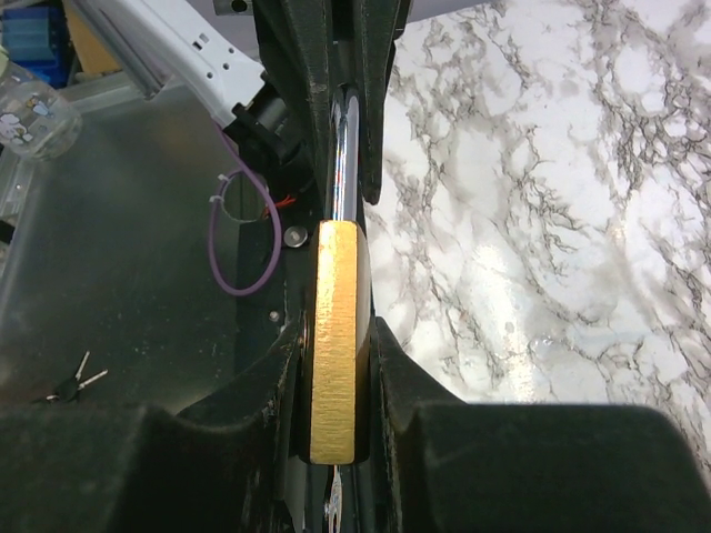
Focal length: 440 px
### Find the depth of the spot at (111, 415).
About 0.034m.

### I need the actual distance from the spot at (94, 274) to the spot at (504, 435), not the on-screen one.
About 0.668m.

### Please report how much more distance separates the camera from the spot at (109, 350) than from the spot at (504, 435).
About 0.498m.

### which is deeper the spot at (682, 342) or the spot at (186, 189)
The spot at (186, 189).

